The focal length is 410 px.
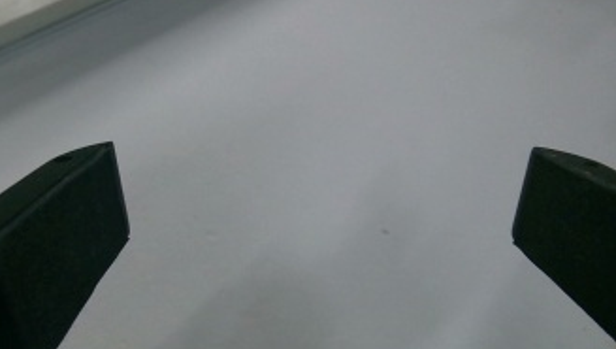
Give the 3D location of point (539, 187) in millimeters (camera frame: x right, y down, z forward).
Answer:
(41, 2, 74)

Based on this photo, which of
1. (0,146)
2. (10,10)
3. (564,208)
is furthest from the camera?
(10,10)

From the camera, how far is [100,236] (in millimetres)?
80

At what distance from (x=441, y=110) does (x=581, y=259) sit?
5.18 inches

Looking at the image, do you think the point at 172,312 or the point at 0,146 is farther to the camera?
the point at 0,146

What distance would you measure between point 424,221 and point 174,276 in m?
0.094

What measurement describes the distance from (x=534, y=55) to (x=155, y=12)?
20.4 cm

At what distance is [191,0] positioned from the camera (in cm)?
22.7

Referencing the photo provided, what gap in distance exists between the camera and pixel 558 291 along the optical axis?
0.482 feet

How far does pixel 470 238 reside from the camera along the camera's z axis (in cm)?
15.6

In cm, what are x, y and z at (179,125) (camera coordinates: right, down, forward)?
(-5.6, -2.1, 17.6)

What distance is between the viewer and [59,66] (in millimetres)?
191

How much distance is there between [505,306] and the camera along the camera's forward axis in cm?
14.2

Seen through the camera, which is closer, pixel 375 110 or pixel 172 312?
pixel 172 312

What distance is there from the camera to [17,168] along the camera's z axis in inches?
6.23

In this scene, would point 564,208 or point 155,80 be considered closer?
point 564,208

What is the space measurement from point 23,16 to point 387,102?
179mm

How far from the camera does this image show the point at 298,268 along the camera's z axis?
0.473 feet

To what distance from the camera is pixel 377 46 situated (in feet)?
0.705

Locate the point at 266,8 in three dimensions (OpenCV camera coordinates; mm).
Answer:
(-23, -93, 227)

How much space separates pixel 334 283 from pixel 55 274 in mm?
93

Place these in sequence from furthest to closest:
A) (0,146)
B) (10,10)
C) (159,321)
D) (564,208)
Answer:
(10,10)
(0,146)
(159,321)
(564,208)

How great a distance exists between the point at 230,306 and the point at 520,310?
0.098 metres
